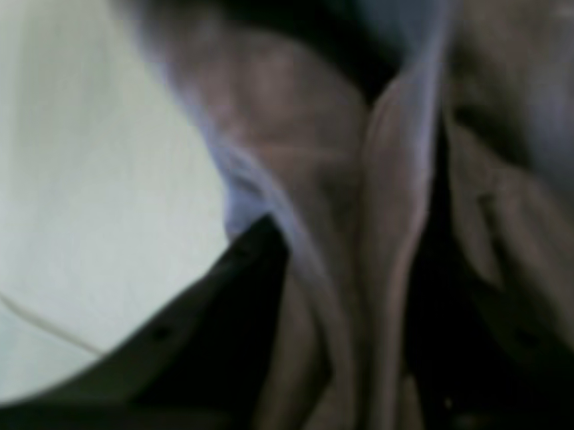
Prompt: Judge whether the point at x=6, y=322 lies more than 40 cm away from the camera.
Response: No.

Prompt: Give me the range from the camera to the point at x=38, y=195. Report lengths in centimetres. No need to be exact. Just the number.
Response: 20

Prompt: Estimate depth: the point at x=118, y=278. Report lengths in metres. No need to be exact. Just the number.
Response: 0.19

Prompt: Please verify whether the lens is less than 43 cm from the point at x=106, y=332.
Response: Yes.

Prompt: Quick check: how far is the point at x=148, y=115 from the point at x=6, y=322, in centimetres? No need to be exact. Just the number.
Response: 15

